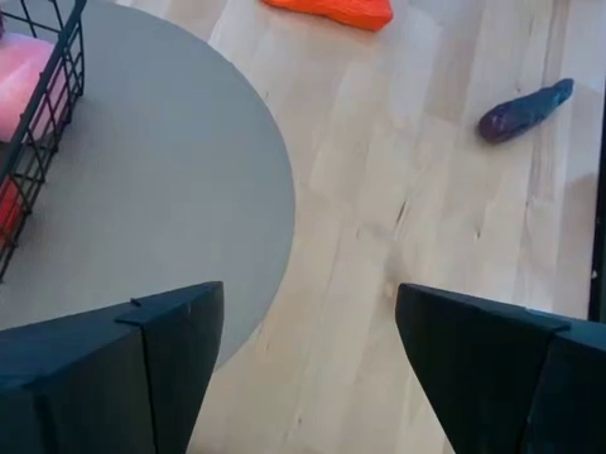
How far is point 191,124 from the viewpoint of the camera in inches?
14.58

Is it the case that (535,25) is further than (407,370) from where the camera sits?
Yes

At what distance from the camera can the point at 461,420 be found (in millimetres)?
86

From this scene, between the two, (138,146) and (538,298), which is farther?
(538,298)

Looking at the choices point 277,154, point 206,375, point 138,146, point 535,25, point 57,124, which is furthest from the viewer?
point 535,25

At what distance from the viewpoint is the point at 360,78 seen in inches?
17.27

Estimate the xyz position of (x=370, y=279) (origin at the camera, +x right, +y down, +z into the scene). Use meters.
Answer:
(0.062, 0.049, 0.385)

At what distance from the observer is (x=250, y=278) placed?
351 millimetres

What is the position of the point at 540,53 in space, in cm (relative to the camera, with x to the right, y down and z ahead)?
(29.6, -21.7, 53.0)

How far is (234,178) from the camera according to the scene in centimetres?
36.9

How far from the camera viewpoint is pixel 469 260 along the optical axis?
423mm

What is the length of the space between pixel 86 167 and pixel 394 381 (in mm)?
326

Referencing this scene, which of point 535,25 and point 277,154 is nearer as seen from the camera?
point 277,154

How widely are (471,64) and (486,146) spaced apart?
0.340 feet

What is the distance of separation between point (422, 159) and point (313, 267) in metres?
0.170

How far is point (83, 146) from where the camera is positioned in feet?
1.103

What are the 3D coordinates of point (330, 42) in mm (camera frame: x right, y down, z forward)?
(28, -197, 439)

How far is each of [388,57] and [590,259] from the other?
316 mm

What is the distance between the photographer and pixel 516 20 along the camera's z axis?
53.3 centimetres

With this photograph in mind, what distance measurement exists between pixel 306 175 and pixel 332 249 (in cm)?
7.4

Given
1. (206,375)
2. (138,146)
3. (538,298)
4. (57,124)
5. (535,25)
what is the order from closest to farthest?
1. (206,375)
2. (57,124)
3. (138,146)
4. (538,298)
5. (535,25)

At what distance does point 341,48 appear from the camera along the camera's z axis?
1.448 feet

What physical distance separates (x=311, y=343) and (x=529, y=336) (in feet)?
0.973
